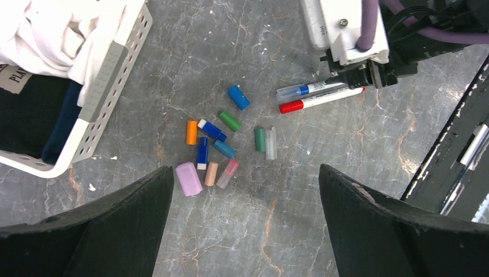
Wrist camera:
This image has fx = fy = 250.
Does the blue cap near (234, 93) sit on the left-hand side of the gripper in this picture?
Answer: Yes
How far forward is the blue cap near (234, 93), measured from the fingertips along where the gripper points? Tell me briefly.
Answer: The approach-axis offset between the TCP and the blue cap near (234, 93) is 16.6 centimetres.
